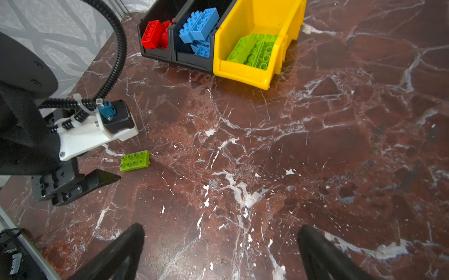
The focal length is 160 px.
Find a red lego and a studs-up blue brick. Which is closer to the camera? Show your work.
Red lego: at (153, 31), depth ≈ 38.4 cm
Studs-up blue brick: at (203, 26), depth ≈ 32.1 cm
Depths: 32.1 < 38.4
Closer: studs-up blue brick
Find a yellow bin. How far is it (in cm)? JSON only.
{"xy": [261, 16], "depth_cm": 33.3}
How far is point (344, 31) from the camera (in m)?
0.311
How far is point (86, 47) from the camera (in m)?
0.598
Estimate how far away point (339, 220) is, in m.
0.209
